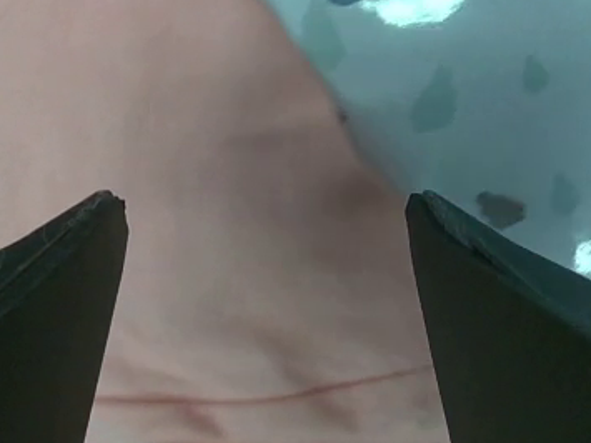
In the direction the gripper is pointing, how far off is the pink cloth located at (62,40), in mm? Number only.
50
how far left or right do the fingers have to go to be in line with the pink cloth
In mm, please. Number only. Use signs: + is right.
-55
